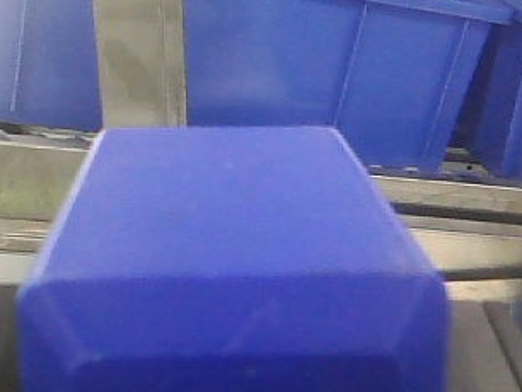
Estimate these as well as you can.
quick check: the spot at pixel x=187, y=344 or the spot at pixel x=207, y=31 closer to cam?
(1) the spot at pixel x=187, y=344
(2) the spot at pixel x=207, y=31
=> 1
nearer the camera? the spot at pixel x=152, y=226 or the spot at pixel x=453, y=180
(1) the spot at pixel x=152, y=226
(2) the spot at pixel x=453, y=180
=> 1
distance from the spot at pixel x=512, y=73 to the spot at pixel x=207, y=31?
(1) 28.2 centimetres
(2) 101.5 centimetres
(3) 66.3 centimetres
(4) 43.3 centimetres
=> 1
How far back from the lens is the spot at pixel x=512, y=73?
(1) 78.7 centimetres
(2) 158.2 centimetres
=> 1
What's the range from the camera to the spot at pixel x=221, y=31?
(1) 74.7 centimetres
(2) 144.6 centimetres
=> 1
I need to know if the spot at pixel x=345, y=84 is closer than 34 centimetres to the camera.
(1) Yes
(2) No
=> 2
